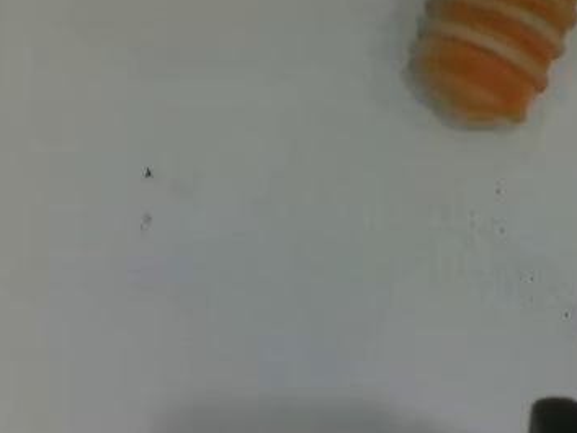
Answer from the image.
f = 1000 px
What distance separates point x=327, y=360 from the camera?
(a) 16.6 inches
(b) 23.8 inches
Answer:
a
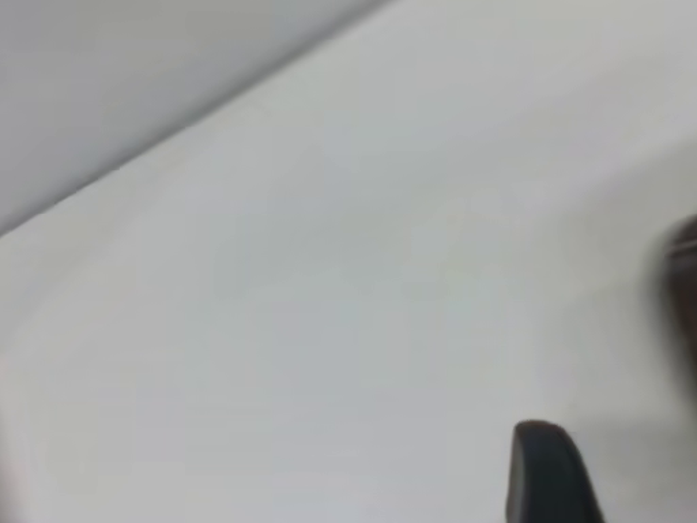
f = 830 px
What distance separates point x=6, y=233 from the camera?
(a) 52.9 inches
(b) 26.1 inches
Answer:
b
